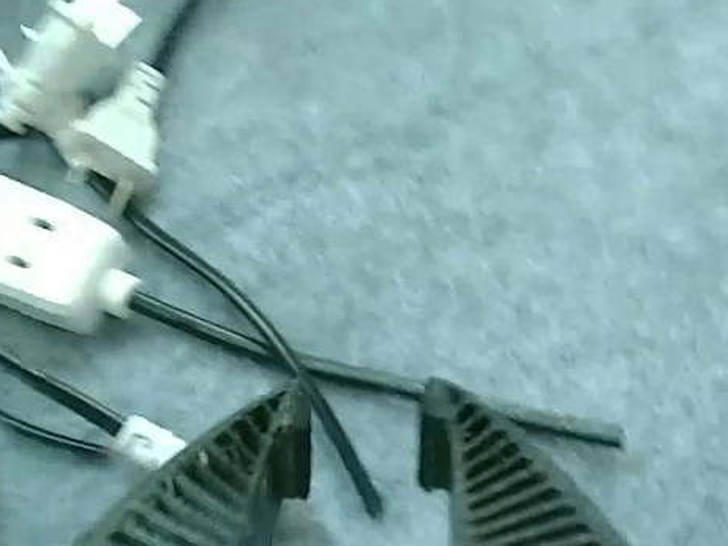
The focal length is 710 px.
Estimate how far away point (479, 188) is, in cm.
20.7
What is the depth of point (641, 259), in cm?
19.6
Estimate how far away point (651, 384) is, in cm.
18.3
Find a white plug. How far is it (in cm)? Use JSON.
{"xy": [18, 245], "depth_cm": 18.3}
